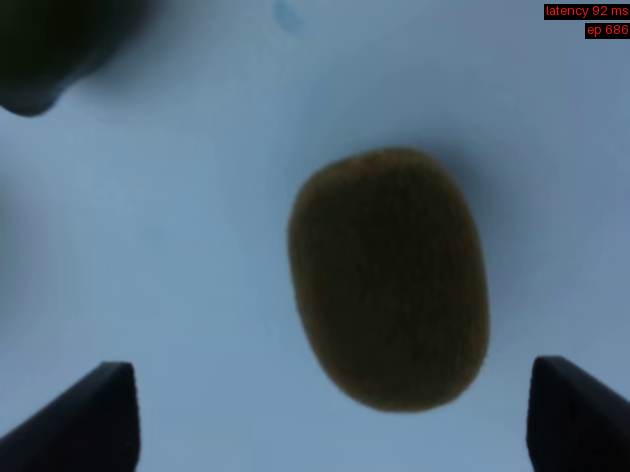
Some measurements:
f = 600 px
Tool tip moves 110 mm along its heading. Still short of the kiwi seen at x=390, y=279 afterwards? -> no
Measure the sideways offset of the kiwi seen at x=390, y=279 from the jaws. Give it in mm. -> Lining my fingers up with the kiwi seen at x=390, y=279 takes a sideways move of 19 mm right.
